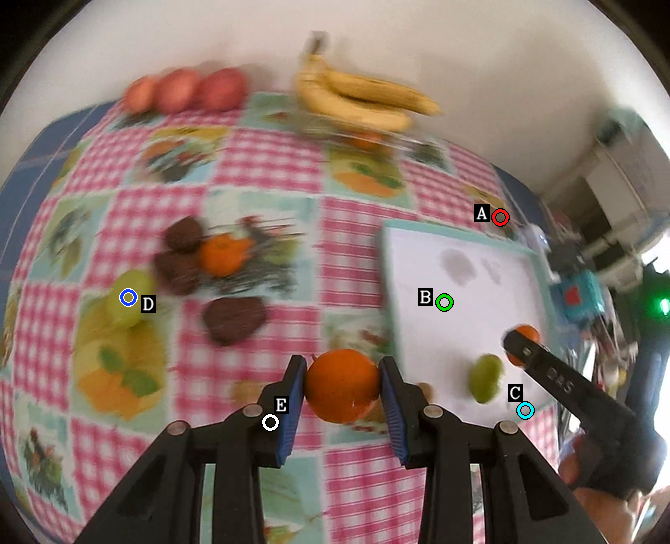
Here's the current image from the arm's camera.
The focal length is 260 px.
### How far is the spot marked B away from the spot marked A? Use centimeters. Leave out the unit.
24.7

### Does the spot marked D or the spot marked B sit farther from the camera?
spot marked B

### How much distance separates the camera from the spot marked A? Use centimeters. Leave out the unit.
37.4

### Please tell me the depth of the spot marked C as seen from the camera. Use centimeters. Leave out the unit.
25.5

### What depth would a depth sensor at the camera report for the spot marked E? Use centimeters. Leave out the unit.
7.1

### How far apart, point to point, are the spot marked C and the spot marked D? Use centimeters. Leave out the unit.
45.5

